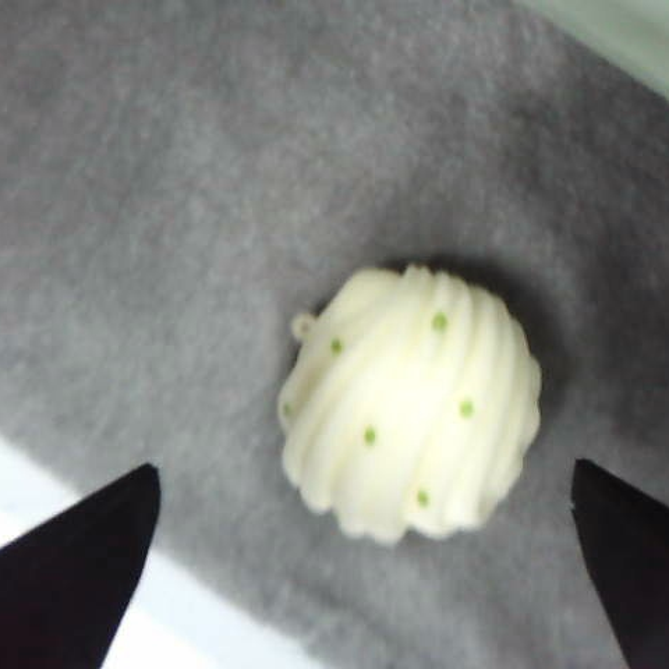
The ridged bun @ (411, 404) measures 5.5cm across.
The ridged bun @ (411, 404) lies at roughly 12.1cm from the camera.
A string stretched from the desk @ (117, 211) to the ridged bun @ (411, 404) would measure 8.6cm.
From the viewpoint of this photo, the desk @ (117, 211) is 15.1cm away.
